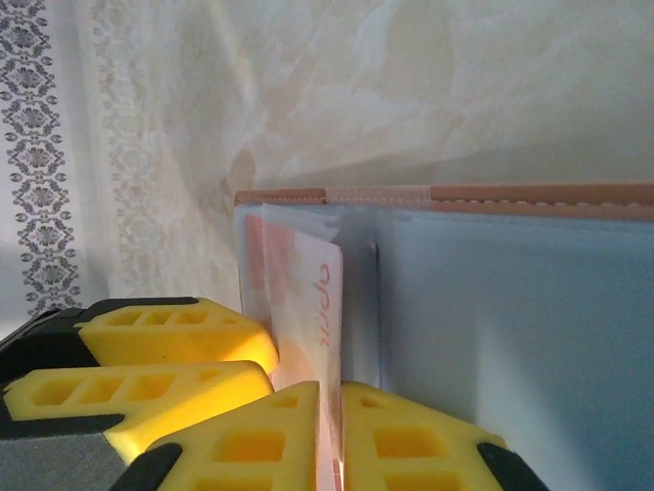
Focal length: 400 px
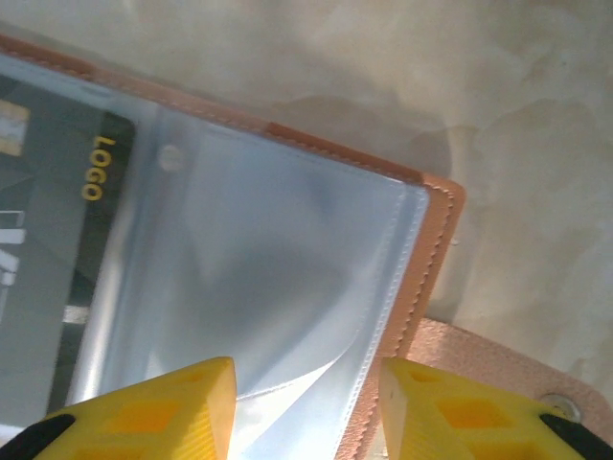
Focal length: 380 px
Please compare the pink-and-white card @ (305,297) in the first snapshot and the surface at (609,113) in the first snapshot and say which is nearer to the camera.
surface at (609,113) in the first snapshot
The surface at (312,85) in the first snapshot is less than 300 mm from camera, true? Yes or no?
Yes
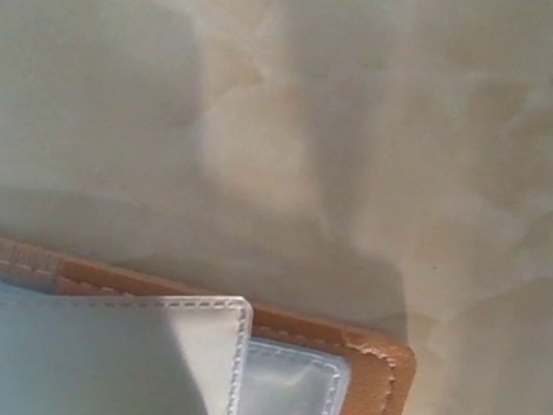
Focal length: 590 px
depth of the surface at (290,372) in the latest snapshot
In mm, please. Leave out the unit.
91
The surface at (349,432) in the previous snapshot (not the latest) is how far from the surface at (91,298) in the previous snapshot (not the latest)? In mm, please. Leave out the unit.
87
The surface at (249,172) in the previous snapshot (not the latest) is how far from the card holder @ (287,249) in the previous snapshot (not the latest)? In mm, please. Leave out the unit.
22
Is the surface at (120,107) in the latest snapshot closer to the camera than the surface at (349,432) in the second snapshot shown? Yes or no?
Yes
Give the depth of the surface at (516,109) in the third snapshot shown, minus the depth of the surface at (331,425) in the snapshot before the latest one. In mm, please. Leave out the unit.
-22
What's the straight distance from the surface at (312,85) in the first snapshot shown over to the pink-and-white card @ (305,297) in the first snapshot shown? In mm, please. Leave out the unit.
68
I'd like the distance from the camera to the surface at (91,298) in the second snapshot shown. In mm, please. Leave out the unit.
94
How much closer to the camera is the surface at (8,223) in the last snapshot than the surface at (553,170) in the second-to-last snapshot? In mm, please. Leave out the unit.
23
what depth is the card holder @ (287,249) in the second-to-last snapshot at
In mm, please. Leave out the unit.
98
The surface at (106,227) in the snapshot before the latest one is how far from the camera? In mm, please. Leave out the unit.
91
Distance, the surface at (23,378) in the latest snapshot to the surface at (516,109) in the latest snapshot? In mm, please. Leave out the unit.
85
